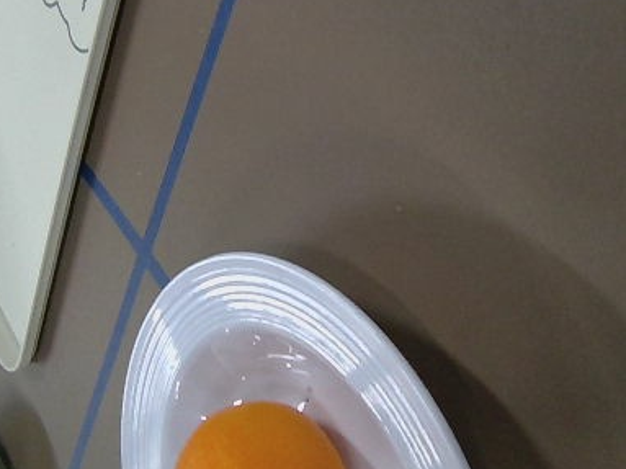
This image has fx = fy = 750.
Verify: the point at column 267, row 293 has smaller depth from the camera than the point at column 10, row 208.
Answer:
Yes
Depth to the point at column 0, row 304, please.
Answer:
Roughly 0.576 m
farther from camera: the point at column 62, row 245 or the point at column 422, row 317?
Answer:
The point at column 62, row 245
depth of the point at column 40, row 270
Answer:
Roughly 0.485 m
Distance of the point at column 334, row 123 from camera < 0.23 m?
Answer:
No
